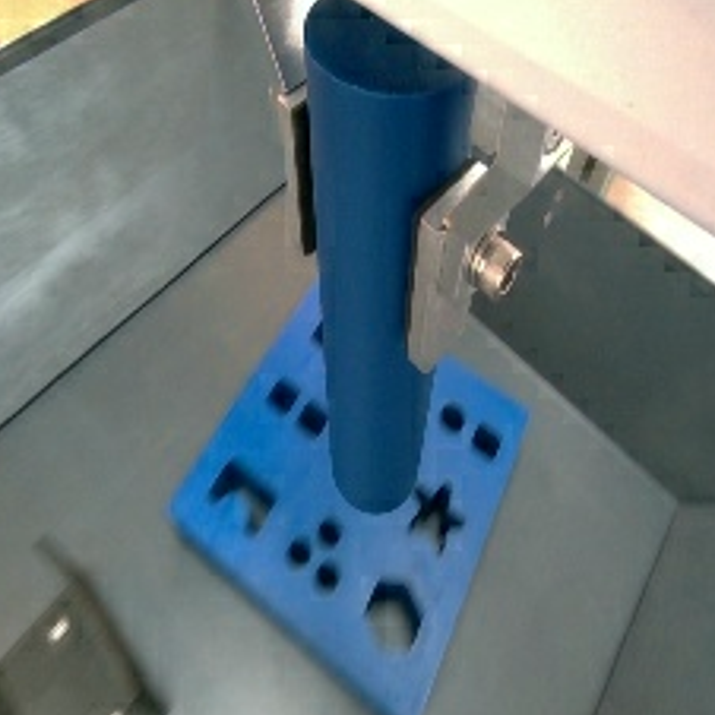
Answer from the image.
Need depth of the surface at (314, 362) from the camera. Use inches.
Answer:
18 inches
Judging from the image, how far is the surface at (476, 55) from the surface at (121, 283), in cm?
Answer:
52 centimetres
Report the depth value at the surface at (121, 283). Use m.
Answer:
0.52 metres
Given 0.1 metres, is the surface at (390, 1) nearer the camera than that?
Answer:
Yes
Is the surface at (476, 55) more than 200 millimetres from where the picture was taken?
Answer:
No
